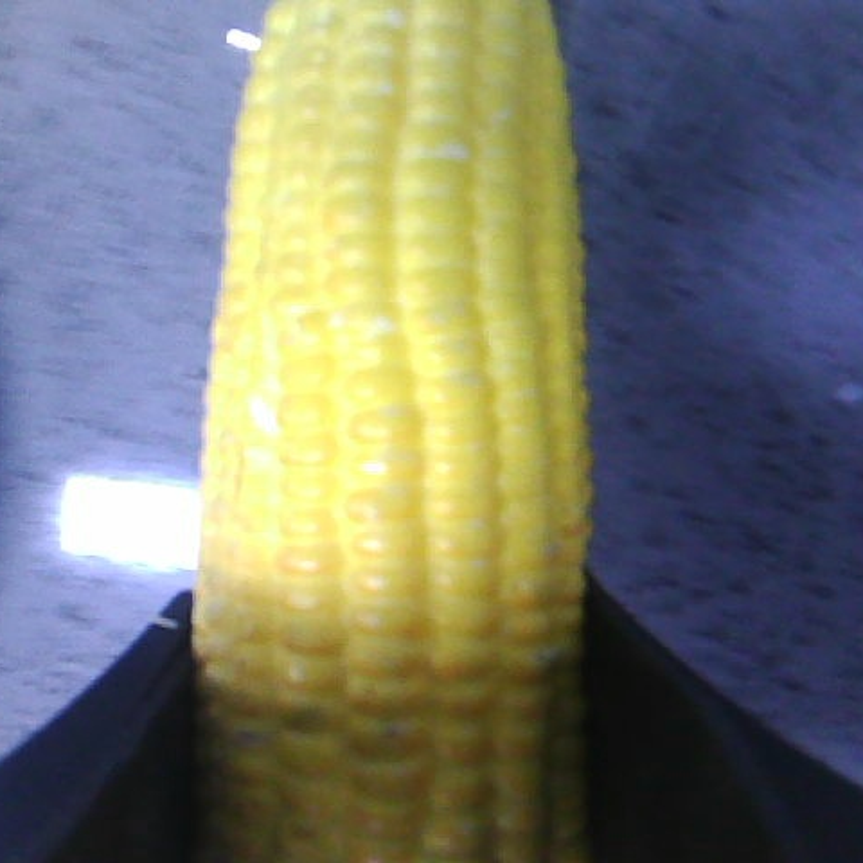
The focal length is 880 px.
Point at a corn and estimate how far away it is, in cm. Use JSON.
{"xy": [396, 462], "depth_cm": 8.1}
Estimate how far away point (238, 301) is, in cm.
9.3
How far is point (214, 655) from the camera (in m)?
0.087
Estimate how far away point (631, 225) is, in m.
0.158
